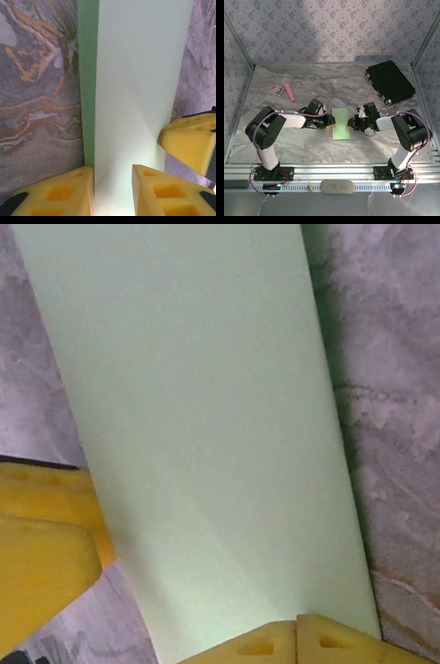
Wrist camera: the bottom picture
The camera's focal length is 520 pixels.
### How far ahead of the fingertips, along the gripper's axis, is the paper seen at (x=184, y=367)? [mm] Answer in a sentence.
Counting only the direction the gripper points, the paper seen at (x=184, y=367) is ahead of the jaw tips by 21 millimeters.

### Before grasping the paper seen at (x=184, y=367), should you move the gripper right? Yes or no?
No

